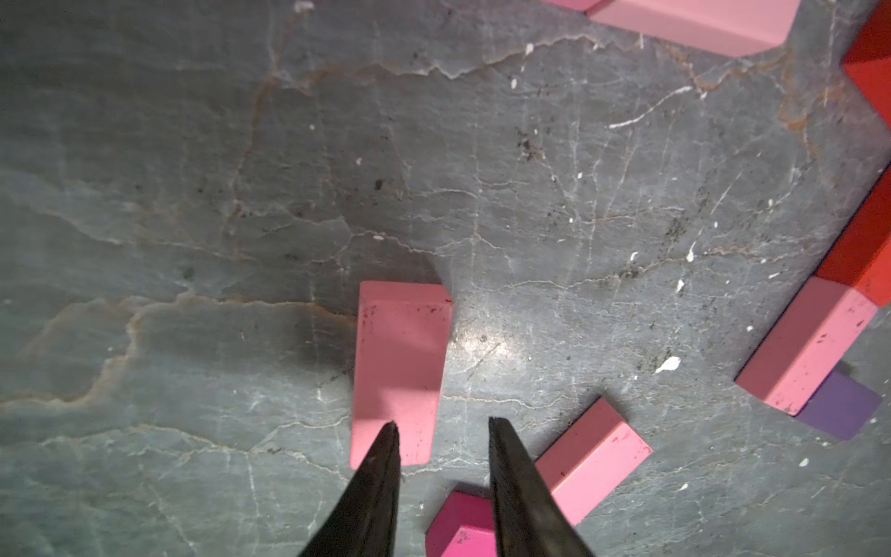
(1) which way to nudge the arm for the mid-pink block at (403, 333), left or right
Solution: Left, judging by the image.
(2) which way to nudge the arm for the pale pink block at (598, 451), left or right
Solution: Right, judging by the image.
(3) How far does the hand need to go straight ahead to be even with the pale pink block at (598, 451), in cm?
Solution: About 2.2 cm.
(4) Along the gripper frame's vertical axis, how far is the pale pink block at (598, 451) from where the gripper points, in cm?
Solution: Move 3.7 cm down.
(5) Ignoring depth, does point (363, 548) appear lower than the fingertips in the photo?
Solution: Yes.
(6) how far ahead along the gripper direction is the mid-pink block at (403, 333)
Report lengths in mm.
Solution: About 11 mm along the axis.
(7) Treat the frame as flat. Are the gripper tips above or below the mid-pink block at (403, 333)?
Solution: The gripper tips appear below the mid-pink block at (403, 333) in the frame.
